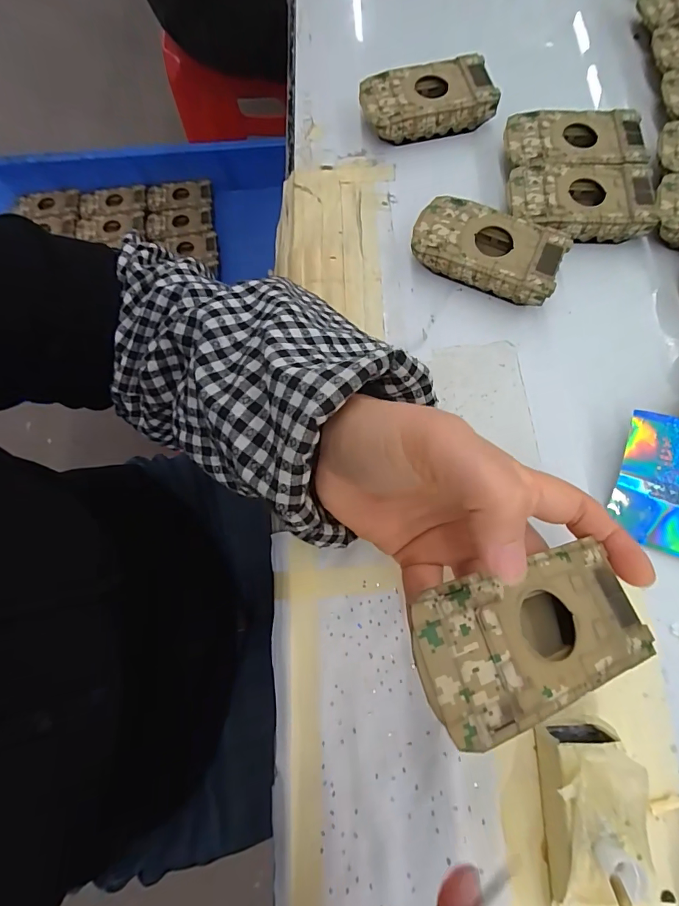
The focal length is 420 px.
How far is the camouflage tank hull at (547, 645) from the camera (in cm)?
15.7
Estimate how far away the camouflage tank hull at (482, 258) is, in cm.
28.1
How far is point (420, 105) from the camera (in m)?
0.30
